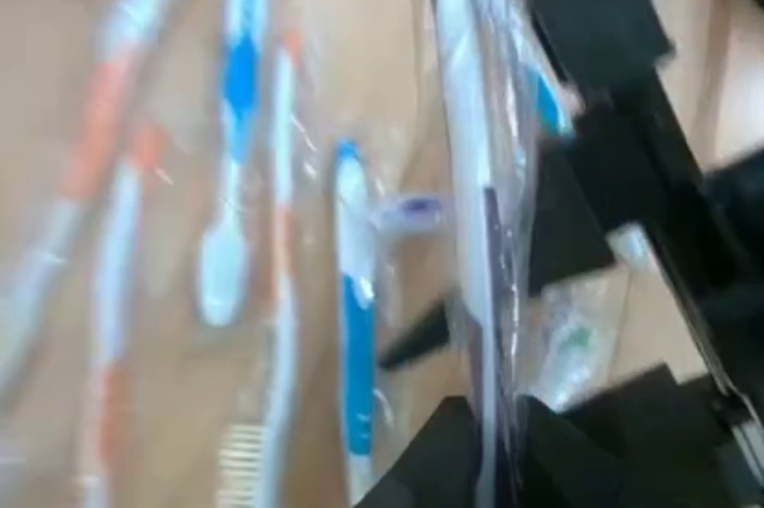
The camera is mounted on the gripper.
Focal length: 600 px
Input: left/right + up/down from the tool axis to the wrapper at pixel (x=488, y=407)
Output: left 0.3 cm / up 0.8 cm
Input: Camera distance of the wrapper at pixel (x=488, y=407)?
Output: approximately 9.5 cm
